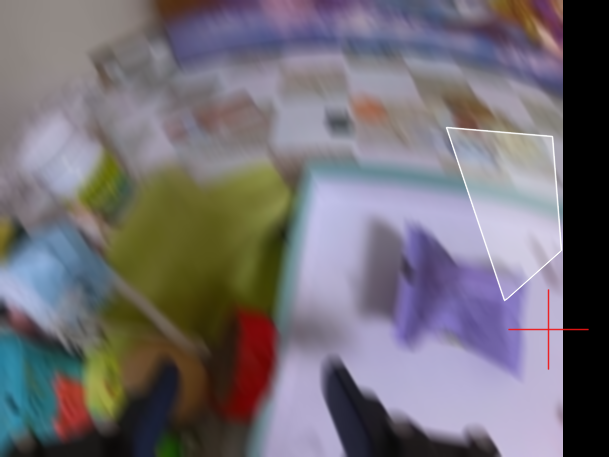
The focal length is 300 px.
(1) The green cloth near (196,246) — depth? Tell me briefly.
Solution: The green cloth near (196,246) sits about 155 millimetres away.
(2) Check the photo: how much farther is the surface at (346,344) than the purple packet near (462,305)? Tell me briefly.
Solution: Approximately 30 millimetres.
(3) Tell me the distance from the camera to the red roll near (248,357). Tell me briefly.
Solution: About 118 millimetres from the camera.
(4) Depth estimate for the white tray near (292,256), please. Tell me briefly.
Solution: Roughly 155 millimetres.
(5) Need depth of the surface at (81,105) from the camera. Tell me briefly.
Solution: That's 388 millimetres.
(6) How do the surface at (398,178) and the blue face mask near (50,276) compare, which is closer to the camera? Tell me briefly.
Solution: The blue face mask near (50,276).
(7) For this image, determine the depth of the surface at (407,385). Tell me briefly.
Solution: Roughly 135 millimetres.
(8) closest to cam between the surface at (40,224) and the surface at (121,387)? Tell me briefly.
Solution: It's the surface at (121,387).
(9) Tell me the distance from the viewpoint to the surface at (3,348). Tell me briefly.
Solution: Roughly 100 millimetres.
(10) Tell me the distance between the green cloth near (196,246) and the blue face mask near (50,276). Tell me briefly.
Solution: Best guess: 86 millimetres.
